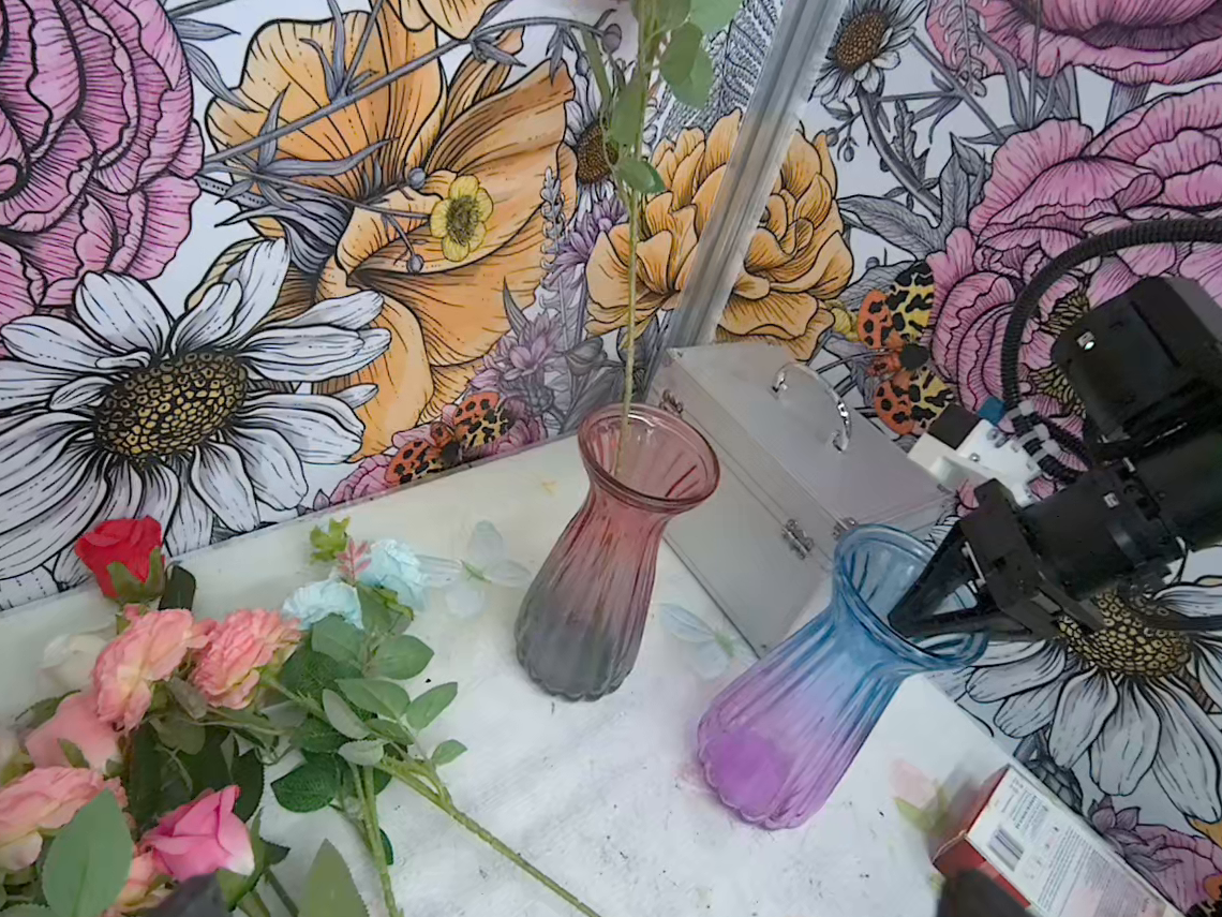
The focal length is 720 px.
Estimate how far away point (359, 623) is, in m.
0.53
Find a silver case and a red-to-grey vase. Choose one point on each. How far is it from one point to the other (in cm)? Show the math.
Silver case: pixel (789, 467), depth ≈ 62.4 cm
Red-to-grey vase: pixel (599, 576), depth ≈ 51.8 cm
Offset across the image ≈ 18.3 cm
Depth offset = 62.4 − 51.8 = 10.6 cm
Straight-line distance = √(offset across the image² + depth offset²) = √(18.3² + 10.6²) = 21.1 cm
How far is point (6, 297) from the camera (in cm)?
41.8
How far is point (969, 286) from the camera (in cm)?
66.4
